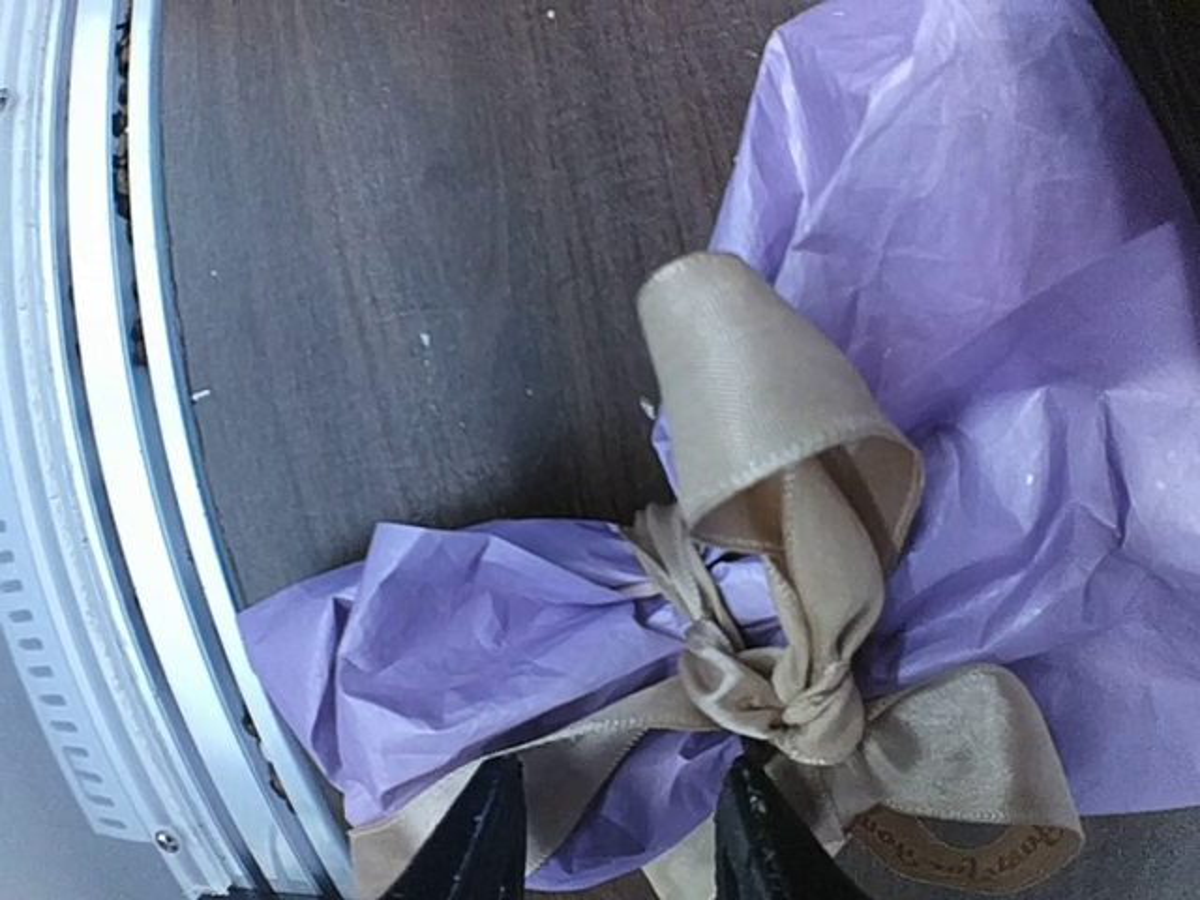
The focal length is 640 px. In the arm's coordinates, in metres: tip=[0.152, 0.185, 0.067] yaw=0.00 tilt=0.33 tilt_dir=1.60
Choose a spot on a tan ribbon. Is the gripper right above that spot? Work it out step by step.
Tan ribbon: pixel (764, 404)
Spot straight below the gripper: (619, 762)
Error right in the image ≈ 0.017 m
Error up in the image ≈ 0.061 m
Image right, in the arm's axes = (cos(yaw), sin(yaw)) = (cos(0.00), sin(0.00)) = (1.000, 0.000)
Image up, in the arm's axes = (-sin(yaw), cos(yaw)) = (0.000, 1.000)
Move = error right × image right + error up × image up = 0.017 × (1.000, 0.000) + 0.061 × (0.000, 1.000) = (0.017, 0.061) m
Target = tip + move = (0.152, 0.185) + (0.017, 0.061) = (0.169, 0.246) m
Length of the move = √(0.017² + 0.061²) = 0.063 m
Lined up (within 0.02 m)? 0.063 ≥ 0.02, so no
